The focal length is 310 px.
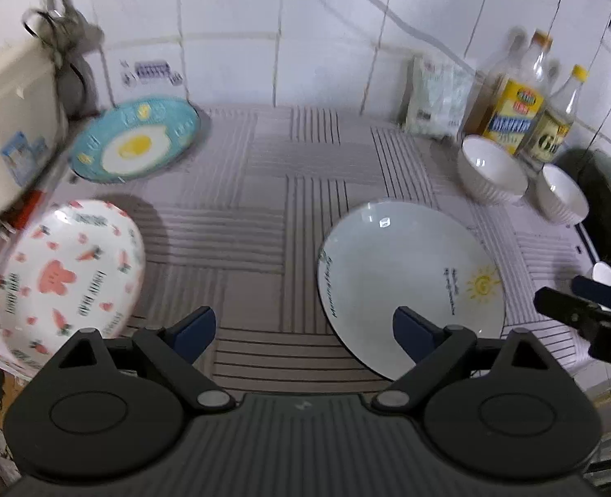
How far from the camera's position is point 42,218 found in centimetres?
26.0

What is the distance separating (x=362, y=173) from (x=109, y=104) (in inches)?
18.36

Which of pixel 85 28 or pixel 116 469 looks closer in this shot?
pixel 116 469

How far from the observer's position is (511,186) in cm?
39.4

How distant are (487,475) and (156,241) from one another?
0.326 meters

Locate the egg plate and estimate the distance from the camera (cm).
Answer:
(133,143), 37.8 cm

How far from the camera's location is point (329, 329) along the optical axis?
0.267 m

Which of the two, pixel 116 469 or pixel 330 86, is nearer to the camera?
pixel 116 469

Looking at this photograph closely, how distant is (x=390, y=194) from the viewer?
1.243ft

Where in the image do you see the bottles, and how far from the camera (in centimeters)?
(515, 108), 38.7 centimeters

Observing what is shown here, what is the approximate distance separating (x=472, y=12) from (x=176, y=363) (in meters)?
0.562

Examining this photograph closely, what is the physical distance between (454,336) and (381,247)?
0.779 feet

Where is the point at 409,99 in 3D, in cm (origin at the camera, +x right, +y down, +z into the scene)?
(18.4, -26.2, 47.0)

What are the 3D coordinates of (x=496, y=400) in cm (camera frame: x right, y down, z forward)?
(4.5, 3.6, 5.5)

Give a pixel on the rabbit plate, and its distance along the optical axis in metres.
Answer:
(67, 272), 0.256 metres

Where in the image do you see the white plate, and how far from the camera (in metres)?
(411, 281), 0.303 metres

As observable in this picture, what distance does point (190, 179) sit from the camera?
0.352m

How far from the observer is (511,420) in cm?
4.7

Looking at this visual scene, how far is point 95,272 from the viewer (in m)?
0.263

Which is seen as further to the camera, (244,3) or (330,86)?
(330,86)

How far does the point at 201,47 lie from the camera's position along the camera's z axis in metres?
0.378
